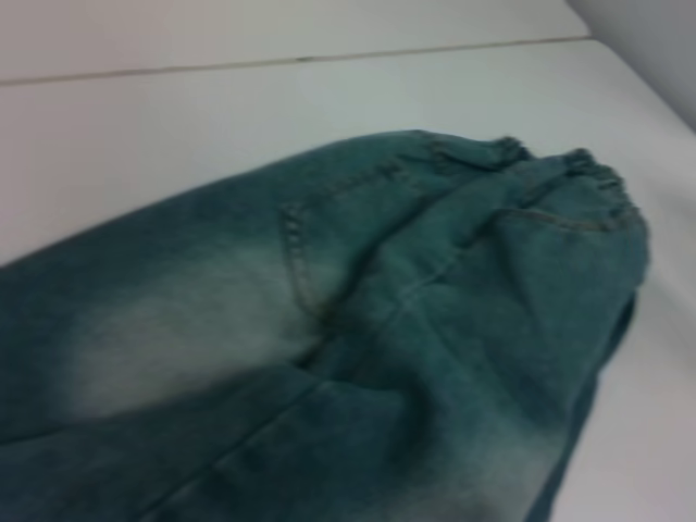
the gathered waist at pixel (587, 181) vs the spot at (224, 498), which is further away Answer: Seen from the camera, of the gathered waist at pixel (587, 181) and the spot at (224, 498) the further one is the gathered waist at pixel (587, 181).
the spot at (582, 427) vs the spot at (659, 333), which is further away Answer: Seen from the camera, of the spot at (582, 427) and the spot at (659, 333) the further one is the spot at (659, 333).
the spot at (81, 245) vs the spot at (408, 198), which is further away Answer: Seen from the camera, of the spot at (81, 245) and the spot at (408, 198) the further one is the spot at (408, 198).
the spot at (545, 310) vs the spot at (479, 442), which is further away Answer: Seen from the camera, of the spot at (545, 310) and the spot at (479, 442) the further one is the spot at (545, 310).
